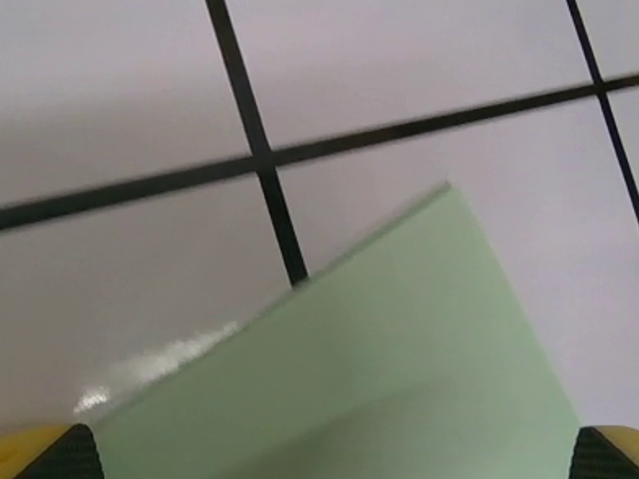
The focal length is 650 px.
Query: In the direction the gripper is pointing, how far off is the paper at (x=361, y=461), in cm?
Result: Approx. 1.7 centimeters.
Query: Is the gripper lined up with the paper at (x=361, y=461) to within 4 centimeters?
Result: yes
